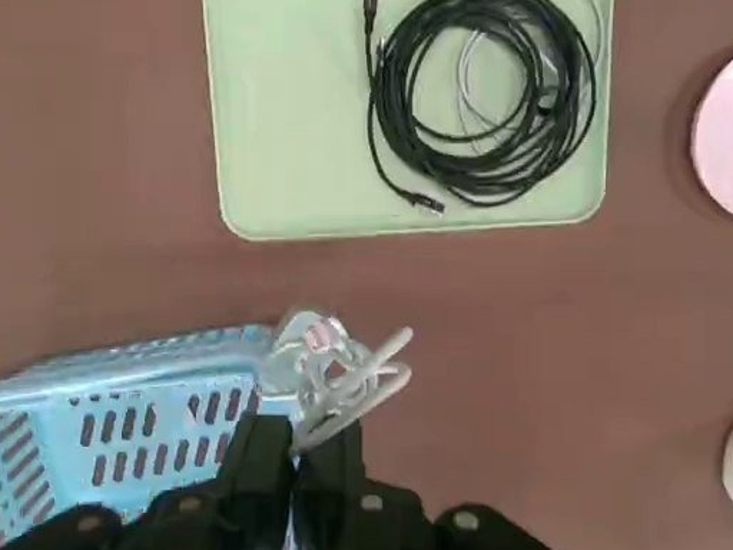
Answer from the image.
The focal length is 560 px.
Distance (the spot at [669, 55], the green tray at pixel [289, 89])	0.372m
shallower of the green tray at pixel [289, 89] and the spot at [732, 340]	The green tray at pixel [289, 89]
the spot at [384, 447] range from camera	0.603m
camera depth of the spot at [530, 523]	0.646m
